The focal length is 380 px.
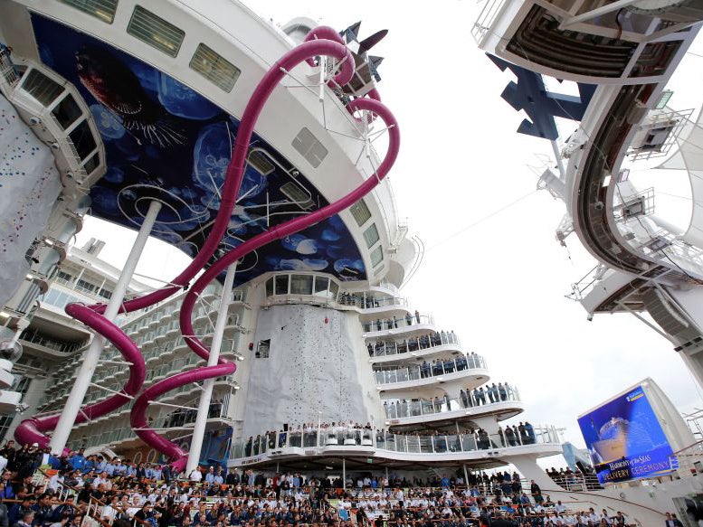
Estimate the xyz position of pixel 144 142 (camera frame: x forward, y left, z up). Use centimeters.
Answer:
(1822, 997, 584)

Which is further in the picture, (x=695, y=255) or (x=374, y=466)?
(x=374, y=466)

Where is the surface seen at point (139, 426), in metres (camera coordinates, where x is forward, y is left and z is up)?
(21.39, 11.96, -9.20)

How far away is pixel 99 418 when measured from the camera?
33938 millimetres

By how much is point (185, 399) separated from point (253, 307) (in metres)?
8.53

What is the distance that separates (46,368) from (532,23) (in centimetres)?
5311

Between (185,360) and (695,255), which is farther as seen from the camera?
(185,360)

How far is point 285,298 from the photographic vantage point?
28.2 metres

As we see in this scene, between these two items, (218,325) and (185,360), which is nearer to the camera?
(218,325)

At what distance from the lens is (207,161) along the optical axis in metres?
19.1

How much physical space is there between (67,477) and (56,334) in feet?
124

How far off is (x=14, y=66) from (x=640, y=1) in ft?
66.5

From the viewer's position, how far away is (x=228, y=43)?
15453mm

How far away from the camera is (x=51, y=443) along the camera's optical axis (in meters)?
14.2

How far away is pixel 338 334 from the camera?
27828 mm

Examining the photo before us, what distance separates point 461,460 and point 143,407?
59.2 ft

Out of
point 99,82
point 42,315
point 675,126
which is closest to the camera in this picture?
point 675,126

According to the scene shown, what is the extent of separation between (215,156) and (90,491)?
14.5 m

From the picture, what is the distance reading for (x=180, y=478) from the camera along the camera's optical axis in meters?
16.2

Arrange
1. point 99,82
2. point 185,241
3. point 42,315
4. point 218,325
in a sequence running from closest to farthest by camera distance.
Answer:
point 99,82, point 218,325, point 185,241, point 42,315

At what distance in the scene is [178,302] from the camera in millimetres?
36312

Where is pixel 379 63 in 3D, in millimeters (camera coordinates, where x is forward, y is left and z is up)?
(22125, -1640, 11688)

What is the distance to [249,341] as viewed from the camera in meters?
27.7
